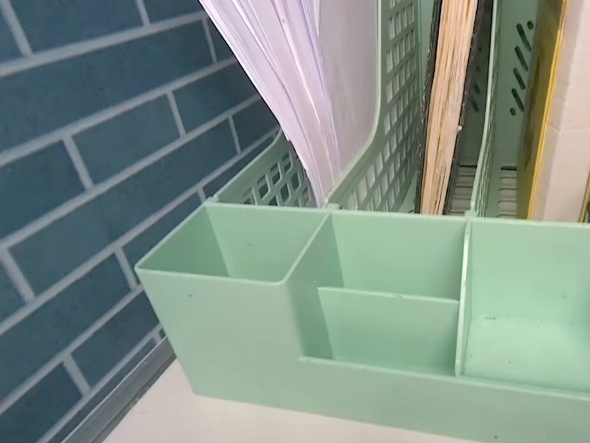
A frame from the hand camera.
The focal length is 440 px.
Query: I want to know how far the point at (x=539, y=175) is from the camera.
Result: 25.8 centimeters.
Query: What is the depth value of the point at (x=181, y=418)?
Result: 28.2 centimeters.
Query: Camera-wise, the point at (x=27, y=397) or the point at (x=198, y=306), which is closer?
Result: The point at (x=198, y=306).
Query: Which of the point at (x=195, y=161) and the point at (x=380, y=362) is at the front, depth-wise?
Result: The point at (x=380, y=362).
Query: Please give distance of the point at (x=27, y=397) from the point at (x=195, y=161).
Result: 19.5 centimeters.
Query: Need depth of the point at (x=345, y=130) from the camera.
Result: 29.0 centimeters.
